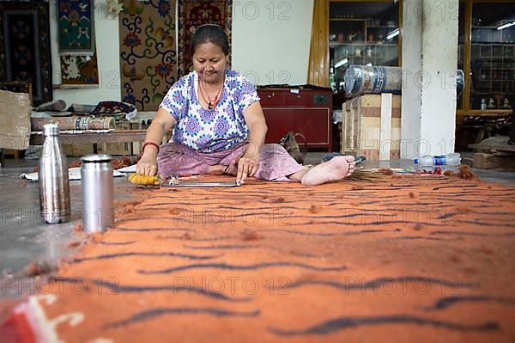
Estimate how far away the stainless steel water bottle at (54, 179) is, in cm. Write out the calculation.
Opposite edges: (50, 123), (56, 224)
Real span parallel to the image plane ≈ 31.6 cm
Span in pixels = √((56 − 50)² + (224 − 123)²) = 101 px
Focal length ≈ 450 px
Depth = focal length × real span ÷ span in pixels = 450 × 31.6 ÷ 101 = 140.8 cm
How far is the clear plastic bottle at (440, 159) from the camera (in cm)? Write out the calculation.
Opposite edges: (413, 160), (461, 159)
Real span parallel to the image plane ≈ 39.2 cm
Span in pixels = √((461 − 413)² + (160 − 159)²) = 48 px
Depth = focal length × real span ÷ span in pixels = 450 × 39.2 ÷ 48 = 367.5 cm
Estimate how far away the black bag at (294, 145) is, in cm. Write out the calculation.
Opposite edges: (280, 139), (303, 163)
Real span parallel to the image plane ≈ 23.1 cm
Span in pixels = √((303 − 280)² + (163 − 139)²) = 33 px
Depth = focal length × real span ÷ span in pixels = 450 × 23.1 ÷ 33 = 315.0 cm
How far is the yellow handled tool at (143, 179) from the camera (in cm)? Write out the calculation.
Opposite edges: (128, 178), (162, 182)
Real span parallel to the image plane ≈ 14.6 cm
Span in pixels = √((162 − 128)² + (182 − 178)²) = 34 px
Depth = focal length × real span ÷ span in pixels = 450 × 14.6 ÷ 34 = 193.2 cm
